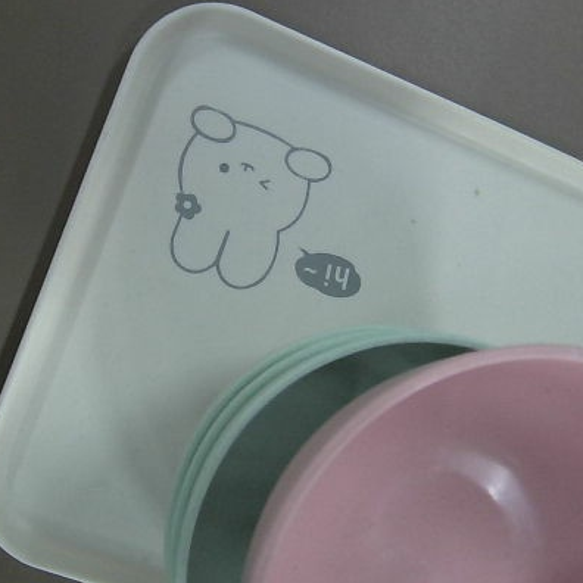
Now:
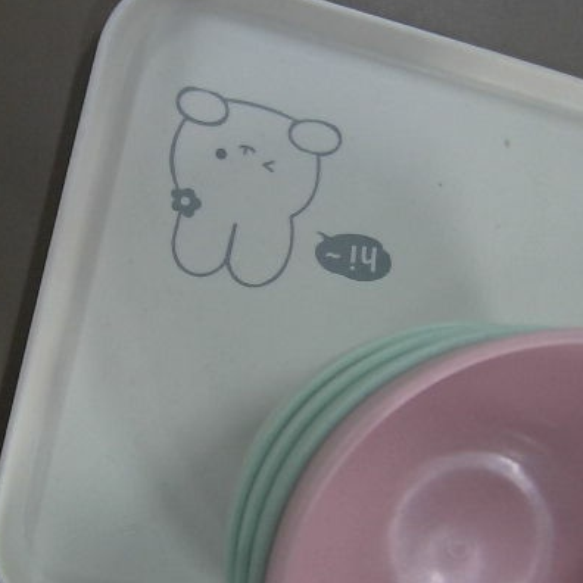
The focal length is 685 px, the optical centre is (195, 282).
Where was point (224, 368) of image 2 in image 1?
[201, 356]
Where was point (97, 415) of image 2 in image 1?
[85, 382]
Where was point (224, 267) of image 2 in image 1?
[213, 267]
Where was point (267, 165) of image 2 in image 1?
[262, 183]
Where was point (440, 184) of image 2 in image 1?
[413, 220]
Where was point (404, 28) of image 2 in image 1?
[398, 80]
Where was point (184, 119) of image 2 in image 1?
[196, 133]
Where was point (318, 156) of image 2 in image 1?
[309, 182]
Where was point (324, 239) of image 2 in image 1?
[304, 255]
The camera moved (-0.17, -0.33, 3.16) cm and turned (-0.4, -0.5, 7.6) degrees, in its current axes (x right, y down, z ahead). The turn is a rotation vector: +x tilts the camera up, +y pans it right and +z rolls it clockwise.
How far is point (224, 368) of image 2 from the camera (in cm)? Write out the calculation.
Same point in image 1: (201, 356)
Lens distortion: small
Corrected for the turn = (201, 356) rotated by (0.4, 0.5, -7.6) degrees = (216, 349)
Shift in y = 349 - 368 = -19 px
Pixels from centre = 349 - 282 = 67 px
Depth = (focal length · move down - pixels from centre · move ahead) / shift = (685 · (-0.33) - 67 · 3.16) / (-19) = (-226.05 - 211.72) / (-19) = -437.77 / (-19) = 23.0 cm
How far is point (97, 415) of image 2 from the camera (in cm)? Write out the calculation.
Same point in image 1: (85, 382)
Lens distortion: small
Corrected for the turn = (85, 382) rotated by (0.4, 0.5, -7.6) degrees = (105, 390)
Shift in y = 390 - 415 = -25 px
Pixels from centre = 390 - 282 = 108 px
Depth = (focal length · move down - pixels from centre · move ahead) / shift = (685 · (-0.33) - 108 · 3.16) / (-25) = (-226.05 - 341.28) / (-25) = -567.33 / (-25) = 22.7 cm
